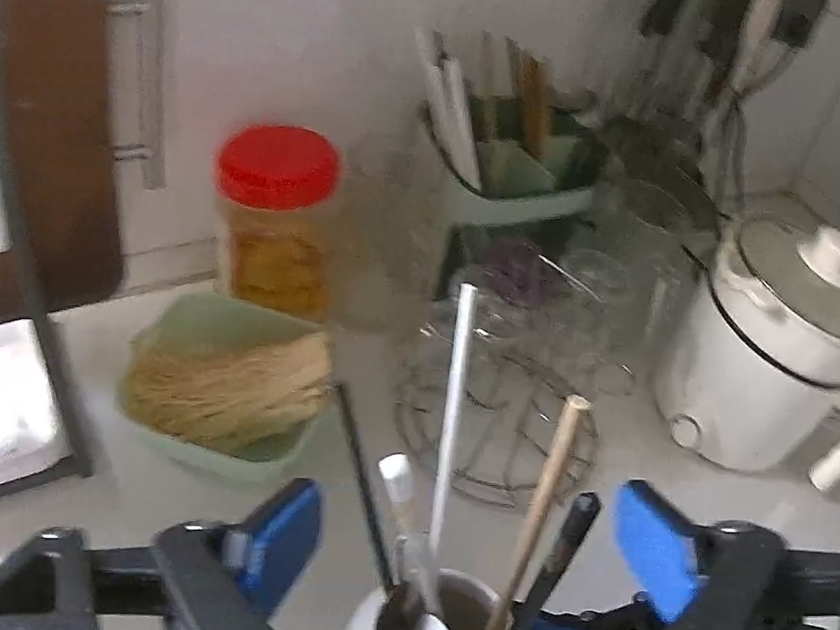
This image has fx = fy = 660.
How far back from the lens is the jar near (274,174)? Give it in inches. The jar near (274,174) sits about 17.1 in away.
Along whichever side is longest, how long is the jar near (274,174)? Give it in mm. About 142 mm.
